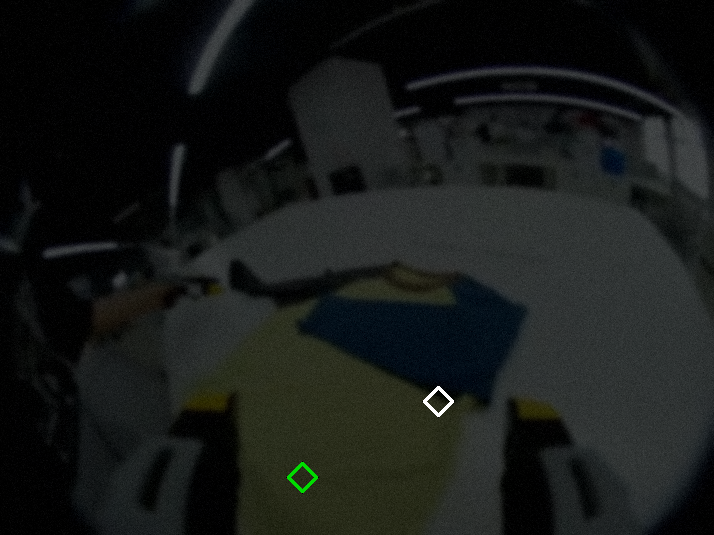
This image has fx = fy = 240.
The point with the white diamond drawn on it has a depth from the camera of 197 millimetres.
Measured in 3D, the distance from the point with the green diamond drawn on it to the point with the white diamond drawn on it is 148 millimetres.
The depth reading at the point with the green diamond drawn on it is 156 millimetres.
